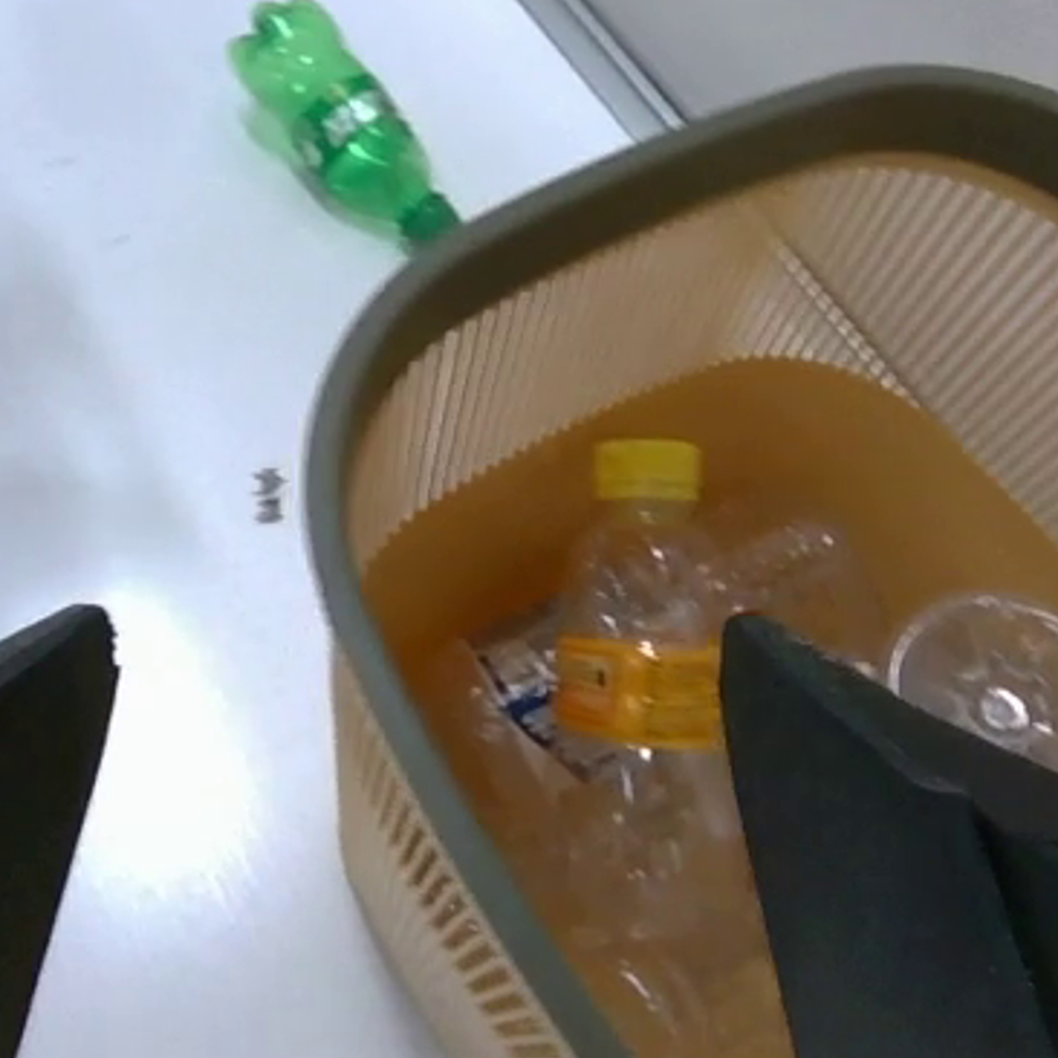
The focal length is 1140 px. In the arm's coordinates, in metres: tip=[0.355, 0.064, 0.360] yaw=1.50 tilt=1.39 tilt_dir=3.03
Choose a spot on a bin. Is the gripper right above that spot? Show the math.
Bin: at (935, 304)
Spot straight below the gripper: (371, 744)
Gap right in the picture ≈ 0.170 m
Gap up in the picture ≈ 0.159 m
Picture right, in the arm's axes = (cos(yaw), sin(yaw)) = (cos(1.50), sin(1.50)) = (0.071, 0.997)
Picture up, in the arm's axes = (-sin(yaw), cos(yaw)) = (-0.997, 0.071)
Move = gap right × picture right + gap up × picture up = 0.170 × (0.071, 0.997) + 0.159 × (-0.997, 0.071) = (-0.146, 0.181) m
Goal = tip + move = (0.355, 0.064) + (-0.146, 0.181) = (0.209, 0.245) m
Length of the move = √((-0.146)² + 0.181²) = 0.233 m
Lined up (within 0.02 m)? 0.233 ≥ 0.02, so no
